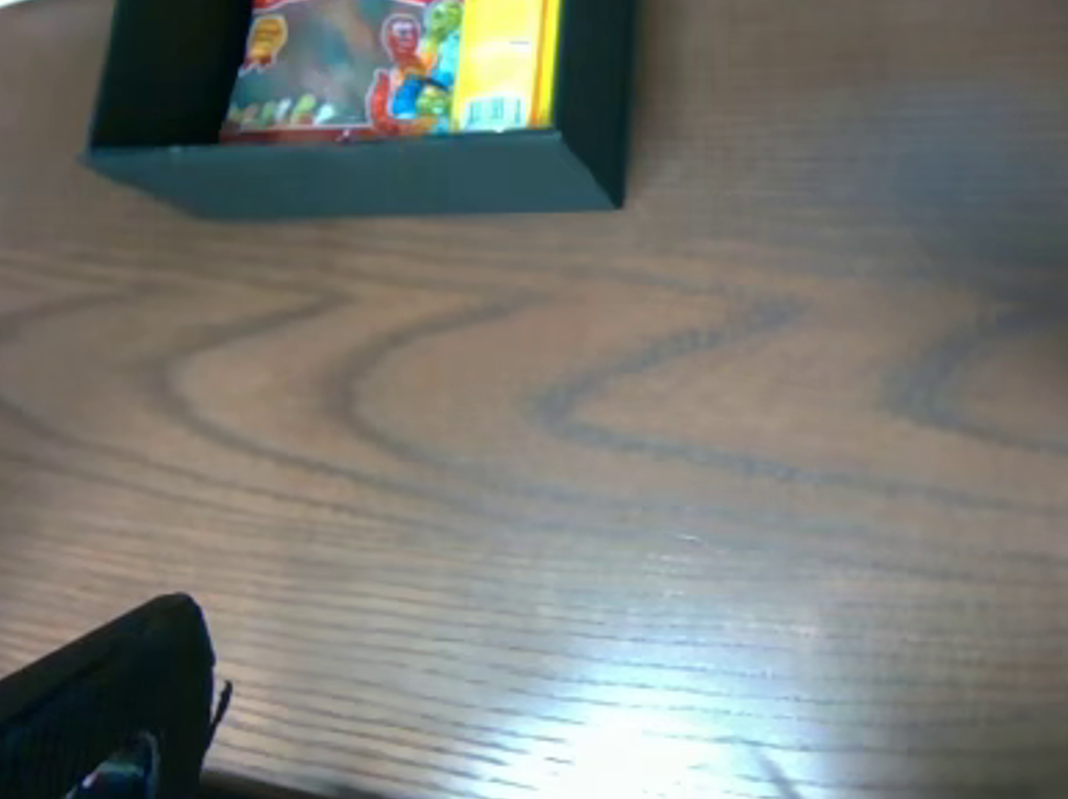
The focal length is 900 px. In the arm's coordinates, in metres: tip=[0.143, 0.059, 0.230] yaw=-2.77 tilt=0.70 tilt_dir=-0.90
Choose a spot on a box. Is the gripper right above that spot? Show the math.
Box: at (535, 170)
Spot straight below the gripper: (798, 584)
Error right in the image ≈ -0.089 m
Error up in the image ≈ 0.152 m
Image right, in the arm's axes = (cos(yaw), sin(yaw)) = (cos(-2.77), sin(-2.77)) = (-0.932, -0.363)
Image up, in the arm's axes = (-sin(yaw), cos(yaw)) = (0.363, -0.932)
Move = error right * image right + error up * image up = -0.089 * (-0.932, -0.363) + 0.152 * (0.363, -0.932) = (0.138, -0.109) m
New position = tip + move = (0.143, 0.059) + (0.138, -0.109) = (0.281, -0.050) m
Distance to move = sqrt(0.138^2 + (-0.109)^2) = 0.176 m
Lined up (within 0.02 m)? 0.176 >= 0.02, so no
